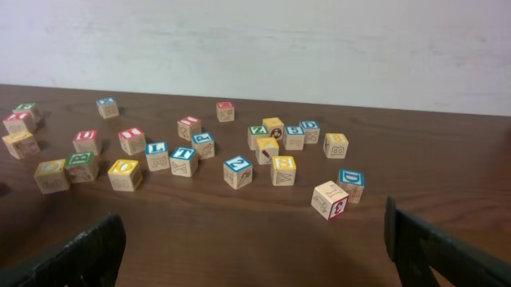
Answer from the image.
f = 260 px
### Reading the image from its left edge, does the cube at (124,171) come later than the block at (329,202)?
no

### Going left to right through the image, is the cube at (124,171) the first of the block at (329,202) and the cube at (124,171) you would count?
yes

